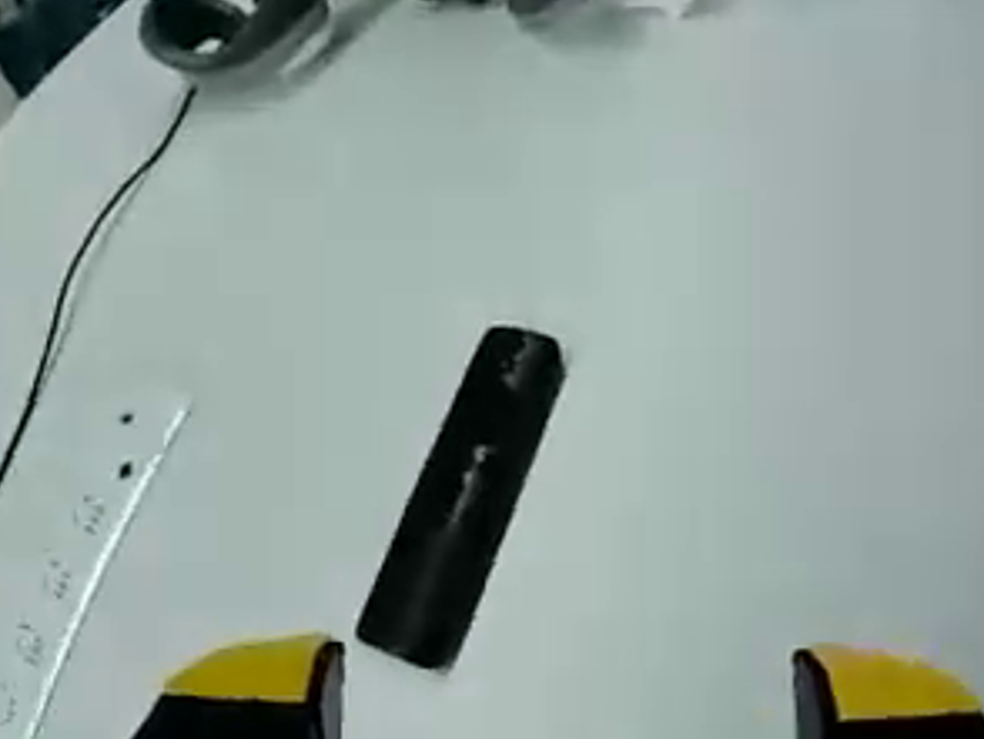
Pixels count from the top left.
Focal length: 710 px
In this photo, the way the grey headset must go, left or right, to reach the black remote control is right.
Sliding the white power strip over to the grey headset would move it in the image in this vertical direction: up.
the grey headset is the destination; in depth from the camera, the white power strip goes farther
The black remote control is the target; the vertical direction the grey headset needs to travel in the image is down.
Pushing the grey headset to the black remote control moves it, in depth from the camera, closer
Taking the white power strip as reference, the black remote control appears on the right side in the photo.
